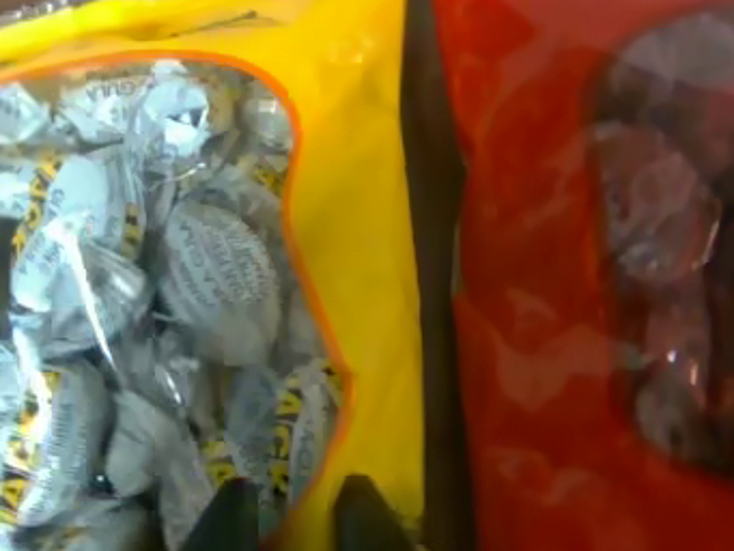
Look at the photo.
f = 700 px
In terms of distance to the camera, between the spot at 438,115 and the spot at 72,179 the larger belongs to the spot at 438,115.
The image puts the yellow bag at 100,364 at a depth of 8.9cm.
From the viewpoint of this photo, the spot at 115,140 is 9.6cm away.
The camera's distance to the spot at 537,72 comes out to 10.7cm.
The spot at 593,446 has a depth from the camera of 9.8cm.
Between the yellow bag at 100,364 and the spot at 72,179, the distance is 2.6cm.
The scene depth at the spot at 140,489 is 8.7cm.
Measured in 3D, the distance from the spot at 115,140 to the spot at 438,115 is 6.2cm.
